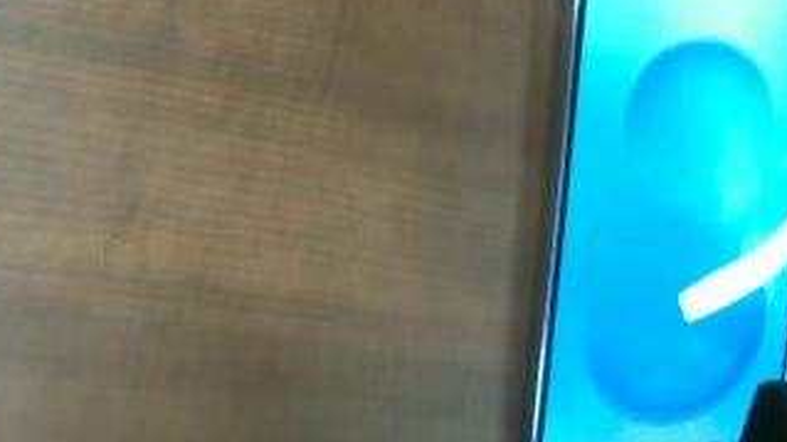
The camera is 175 millimeters above the tabletop.
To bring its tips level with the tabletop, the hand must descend 86 millimeters.
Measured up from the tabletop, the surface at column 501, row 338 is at 0 millimeters.
